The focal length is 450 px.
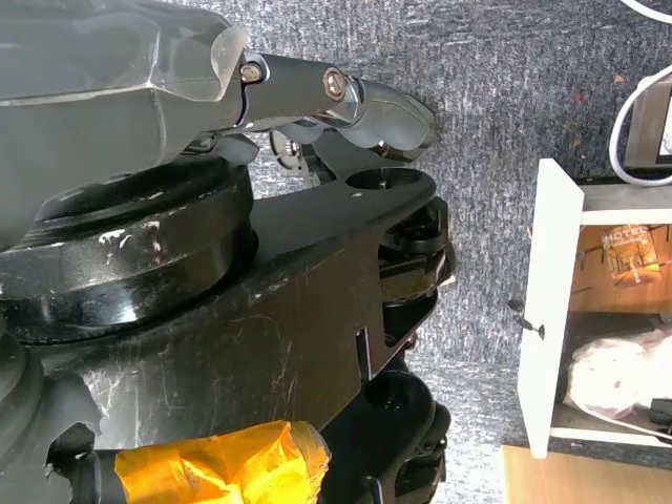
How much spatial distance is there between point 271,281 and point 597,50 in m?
0.56

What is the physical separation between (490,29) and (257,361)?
54.7cm

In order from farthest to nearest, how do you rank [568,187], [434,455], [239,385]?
[568,187]
[434,455]
[239,385]

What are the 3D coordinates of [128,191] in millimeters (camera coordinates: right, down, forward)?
(-67, -19, 141)

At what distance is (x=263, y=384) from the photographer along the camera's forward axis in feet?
0.60

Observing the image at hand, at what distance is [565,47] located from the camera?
1.832 feet

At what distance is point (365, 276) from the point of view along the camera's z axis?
0.745 ft

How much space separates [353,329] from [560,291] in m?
0.42

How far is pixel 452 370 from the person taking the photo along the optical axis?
2.641ft

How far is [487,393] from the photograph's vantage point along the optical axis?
0.81 m

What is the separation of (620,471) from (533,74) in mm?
656

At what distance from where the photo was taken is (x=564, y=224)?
53.9cm

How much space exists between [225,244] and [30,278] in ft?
0.21

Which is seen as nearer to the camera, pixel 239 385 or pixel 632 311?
pixel 239 385

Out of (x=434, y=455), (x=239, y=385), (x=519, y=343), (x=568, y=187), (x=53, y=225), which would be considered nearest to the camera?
(x=53, y=225)

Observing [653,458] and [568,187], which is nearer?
[568,187]

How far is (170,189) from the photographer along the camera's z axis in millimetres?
146

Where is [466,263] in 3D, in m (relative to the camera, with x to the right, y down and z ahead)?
(0.199, 0.017, 0.709)

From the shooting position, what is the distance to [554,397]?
65.9cm

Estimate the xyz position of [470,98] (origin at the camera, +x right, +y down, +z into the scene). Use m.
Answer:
(0.175, -0.201, 0.605)

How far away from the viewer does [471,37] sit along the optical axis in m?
0.57

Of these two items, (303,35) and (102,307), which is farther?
(303,35)

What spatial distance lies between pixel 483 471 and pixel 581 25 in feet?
2.54
